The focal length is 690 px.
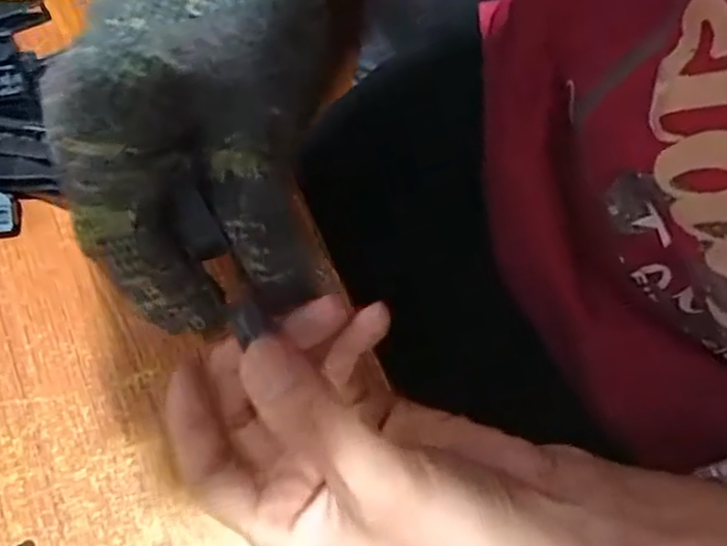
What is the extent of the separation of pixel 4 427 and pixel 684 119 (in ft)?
0.81

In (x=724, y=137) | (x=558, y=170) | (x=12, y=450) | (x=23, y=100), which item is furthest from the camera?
(x=558, y=170)

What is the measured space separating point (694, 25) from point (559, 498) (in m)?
0.14

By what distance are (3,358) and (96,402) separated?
0.04 meters

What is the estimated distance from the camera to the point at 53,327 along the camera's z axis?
25.5cm

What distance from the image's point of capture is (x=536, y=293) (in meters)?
0.35

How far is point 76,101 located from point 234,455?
0.12 m

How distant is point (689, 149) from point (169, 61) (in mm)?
145

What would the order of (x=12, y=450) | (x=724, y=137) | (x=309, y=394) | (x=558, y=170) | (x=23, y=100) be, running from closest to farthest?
(x=309, y=394) → (x=724, y=137) → (x=12, y=450) → (x=23, y=100) → (x=558, y=170)

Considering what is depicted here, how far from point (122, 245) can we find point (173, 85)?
45 millimetres

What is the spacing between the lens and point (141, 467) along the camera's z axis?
0.24 m

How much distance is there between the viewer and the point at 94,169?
0.579 ft

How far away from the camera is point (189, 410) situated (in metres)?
0.21

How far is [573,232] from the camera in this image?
31.5 cm

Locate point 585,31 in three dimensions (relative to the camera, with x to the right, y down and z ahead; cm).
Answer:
(8.7, -9.7, 29.7)

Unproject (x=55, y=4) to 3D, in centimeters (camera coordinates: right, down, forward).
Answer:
(-14.4, -12.5, 30.9)

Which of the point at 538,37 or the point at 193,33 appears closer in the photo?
the point at 193,33

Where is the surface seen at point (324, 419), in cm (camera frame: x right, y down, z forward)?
(-1.1, 3.8, 17.9)

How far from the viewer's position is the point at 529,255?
345 mm

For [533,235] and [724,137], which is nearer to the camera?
[724,137]

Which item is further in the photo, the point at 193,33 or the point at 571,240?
the point at 571,240

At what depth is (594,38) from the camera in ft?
0.96

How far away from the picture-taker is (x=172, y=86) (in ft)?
0.60
